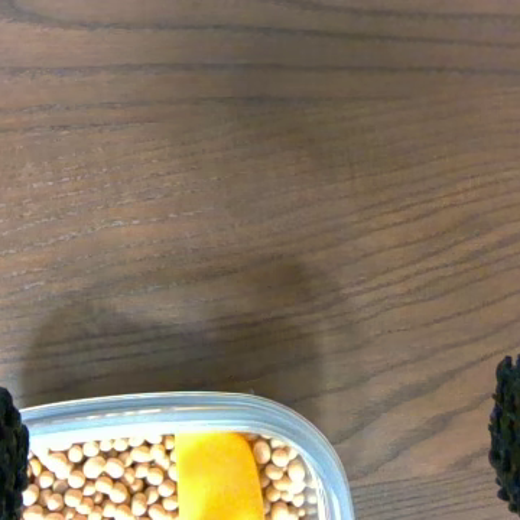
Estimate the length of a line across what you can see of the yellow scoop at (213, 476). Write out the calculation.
Actual span ≈ 2.8 cm
Edges: (179, 476), (257, 476)
Span in the image = 257 − 179 = 78 px
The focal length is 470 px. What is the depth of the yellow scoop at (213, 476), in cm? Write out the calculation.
Depth = focal length × actual span ÷ span in the image = 470 × 2.8 ÷ 78 = 16.9 cm
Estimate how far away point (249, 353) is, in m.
0.23
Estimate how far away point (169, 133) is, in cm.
22.8
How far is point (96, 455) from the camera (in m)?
0.18
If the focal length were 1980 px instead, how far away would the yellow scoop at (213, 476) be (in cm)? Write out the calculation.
Depth = focal length × actual span ÷ span in the image = 1980 × 2.8 ÷ 78 = 71.1 cm
